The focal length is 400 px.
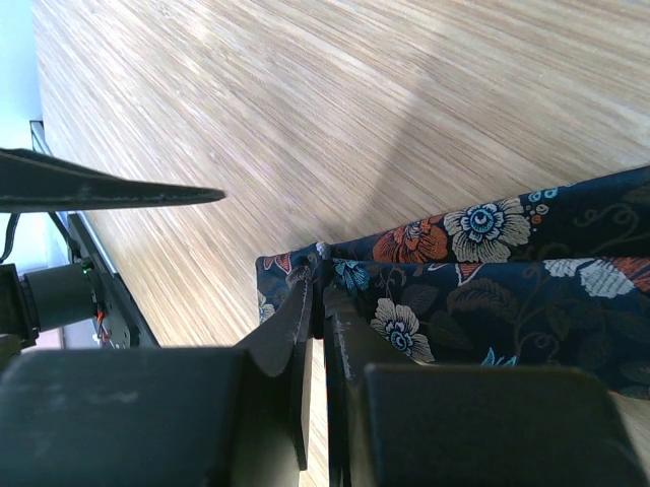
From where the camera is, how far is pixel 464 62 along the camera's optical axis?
0.105 meters

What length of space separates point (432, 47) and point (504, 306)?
7.3cm

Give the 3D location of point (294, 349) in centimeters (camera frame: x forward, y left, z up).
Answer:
(8.3, 0.7, -2.2)

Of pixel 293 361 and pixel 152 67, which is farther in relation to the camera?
pixel 152 67

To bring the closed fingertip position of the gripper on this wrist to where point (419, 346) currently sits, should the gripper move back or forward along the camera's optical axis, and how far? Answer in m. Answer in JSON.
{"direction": "back", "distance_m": 0.038}

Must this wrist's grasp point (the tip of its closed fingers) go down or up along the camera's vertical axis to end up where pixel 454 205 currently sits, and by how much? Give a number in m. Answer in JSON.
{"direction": "up", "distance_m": 0.029}

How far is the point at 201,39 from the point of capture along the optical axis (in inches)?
7.79

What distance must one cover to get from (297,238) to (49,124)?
49.2 cm

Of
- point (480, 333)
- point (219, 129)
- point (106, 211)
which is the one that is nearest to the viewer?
point (480, 333)

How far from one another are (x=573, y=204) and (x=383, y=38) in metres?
0.075

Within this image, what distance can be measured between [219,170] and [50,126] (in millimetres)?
423

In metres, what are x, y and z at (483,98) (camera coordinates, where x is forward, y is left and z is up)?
(0.103, -0.041, 0.038)

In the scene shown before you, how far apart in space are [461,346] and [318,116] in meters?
0.095

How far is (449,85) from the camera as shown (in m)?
0.110

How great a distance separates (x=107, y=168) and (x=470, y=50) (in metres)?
0.343

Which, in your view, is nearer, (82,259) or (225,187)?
(225,187)

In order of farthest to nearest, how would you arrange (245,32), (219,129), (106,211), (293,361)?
(106,211)
(219,129)
(245,32)
(293,361)

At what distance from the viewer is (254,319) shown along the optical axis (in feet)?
0.701

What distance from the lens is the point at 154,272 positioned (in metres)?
0.316

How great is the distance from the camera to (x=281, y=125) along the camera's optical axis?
165mm

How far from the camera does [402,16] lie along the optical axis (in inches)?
4.55

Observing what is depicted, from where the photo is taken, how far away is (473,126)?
107 millimetres

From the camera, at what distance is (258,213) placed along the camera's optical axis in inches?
7.49

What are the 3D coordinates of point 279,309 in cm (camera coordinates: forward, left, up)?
(10.9, 1.3, -1.8)

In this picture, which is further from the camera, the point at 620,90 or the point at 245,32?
the point at 245,32

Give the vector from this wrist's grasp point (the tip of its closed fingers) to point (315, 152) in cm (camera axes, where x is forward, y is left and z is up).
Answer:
(0.4, 0.2, 5.3)

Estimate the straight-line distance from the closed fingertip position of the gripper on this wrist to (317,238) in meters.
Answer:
0.024
